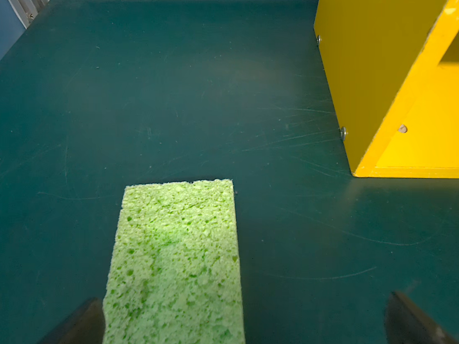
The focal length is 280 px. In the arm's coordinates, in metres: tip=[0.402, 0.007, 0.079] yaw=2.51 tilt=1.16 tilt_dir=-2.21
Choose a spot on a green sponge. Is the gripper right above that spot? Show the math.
Green sponge: at (172, 299)
Where the gripper would land: (240, 335)
Error right in the picture ≈ -0.035 m
Error up in the picture ≈ 0.015 m
Picture right, in the arm's axes = (cos(yaw), sin(yaw)) = (cos(2.51), sin(2.51)) = (-0.807, 0.590)
Picture up, in the arm's axes = (-sin(yaw), cos(yaw)) = (-0.590, -0.807)
Move = error right * picture right + error up * picture up = -0.035 * (-0.807, 0.590) + 0.015 * (-0.590, -0.807) = (0.019, -0.033) m
Goal = tip + move = (0.402, 0.007) + (0.019, -0.033) = (0.421, -0.026) m
Distance to move = sqrt(0.019^2 + (-0.033)^2) = 0.038 m
Lined up (within 0.02 m)? 0.038 >= 0.02, so no
